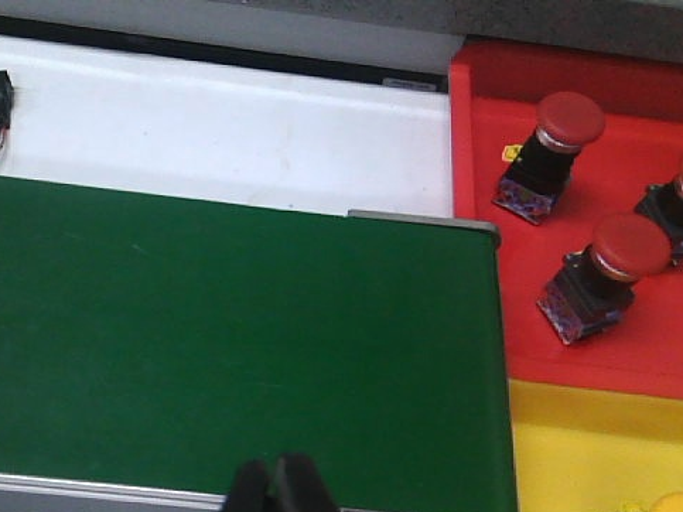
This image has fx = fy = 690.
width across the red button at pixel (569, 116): 4 cm
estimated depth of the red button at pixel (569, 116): 38 cm
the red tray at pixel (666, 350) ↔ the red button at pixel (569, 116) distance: 14 cm
